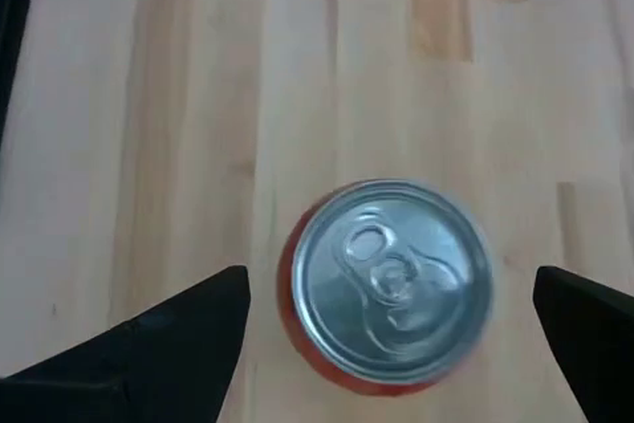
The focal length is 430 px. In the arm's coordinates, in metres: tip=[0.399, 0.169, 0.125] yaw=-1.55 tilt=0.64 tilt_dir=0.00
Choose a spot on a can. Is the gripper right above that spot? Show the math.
Can: pixel (386, 280)
Going straight down, the gripper lands at: (402, 289)
Gap right in the picture ≈ -0.004 m
Gap up in the picture ≈ 0.003 m
Picture right, in the arm's axes = (cos(yaw), sin(yaw)) = (cos(-1.55), sin(-1.55)) = (0.021, -1.000)
Picture up, in the arm's axes = (-sin(yaw), cos(yaw)) = (1.000, 0.021)
Move = gap right × picture right + gap up × picture up = -0.004 × (0.021, -1.000) + 0.003 × (1.000, 0.021) = (0.003, 0.004) m
New position = tip + move = (0.399, 0.169) + (0.003, 0.004) = (0.402, 0.173) m
Distance to move = √(0.003² + 0.004²) = 0.005 m
Lined up (within 0.02 m)? 0.005 < 0.02, so yes
